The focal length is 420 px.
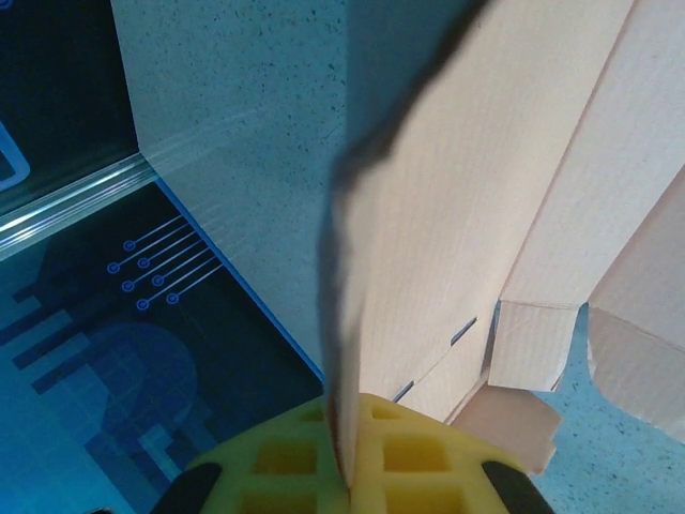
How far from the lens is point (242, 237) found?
0.529m

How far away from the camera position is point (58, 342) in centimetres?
58.3

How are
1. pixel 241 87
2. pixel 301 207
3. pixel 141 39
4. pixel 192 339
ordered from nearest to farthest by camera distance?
pixel 241 87 < pixel 301 207 < pixel 141 39 < pixel 192 339

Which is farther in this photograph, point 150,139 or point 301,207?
point 150,139

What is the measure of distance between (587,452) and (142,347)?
0.571m

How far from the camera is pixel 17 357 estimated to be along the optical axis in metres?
0.562

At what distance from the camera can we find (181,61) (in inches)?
14.97

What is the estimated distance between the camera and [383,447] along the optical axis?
69 millimetres

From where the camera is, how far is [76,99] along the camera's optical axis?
0.515 metres

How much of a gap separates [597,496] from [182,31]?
487 mm

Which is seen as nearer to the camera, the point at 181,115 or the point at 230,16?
the point at 230,16

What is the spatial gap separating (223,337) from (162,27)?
0.439 metres

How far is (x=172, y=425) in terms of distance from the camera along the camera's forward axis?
59.4 centimetres

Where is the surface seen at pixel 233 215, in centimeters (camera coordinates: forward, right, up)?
(50.8, -13.4, 5.5)

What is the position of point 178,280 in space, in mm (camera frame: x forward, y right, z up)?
(667, -265, -30)

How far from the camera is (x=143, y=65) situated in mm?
445

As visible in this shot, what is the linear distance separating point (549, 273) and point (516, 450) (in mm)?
103
